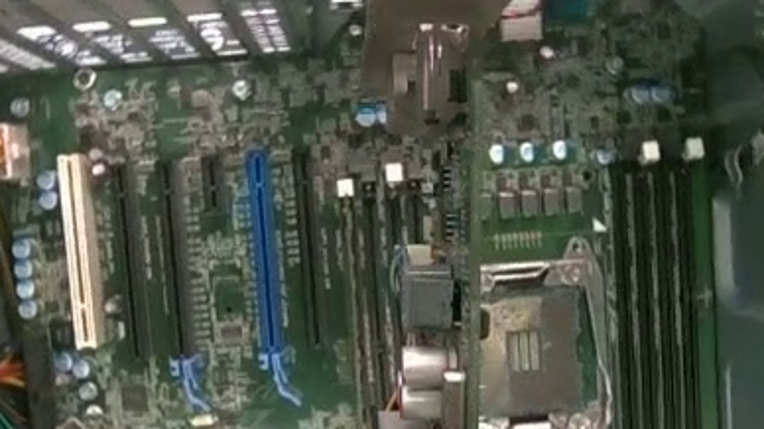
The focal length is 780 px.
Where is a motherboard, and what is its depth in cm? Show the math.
Pixel: (233, 239)
Edges: (19, 311), (711, 274)
Apparent span = √((711 − 19)² + (311 − 274)²) = 693 px
Actual span ≈ 31.9 cm
Depth = focal length × actual span ÷ apparent span = 780 × 31.9 ÷ 693 = 35.9 cm
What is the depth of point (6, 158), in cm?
32.8
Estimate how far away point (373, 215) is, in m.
0.353
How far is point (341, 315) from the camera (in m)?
0.356
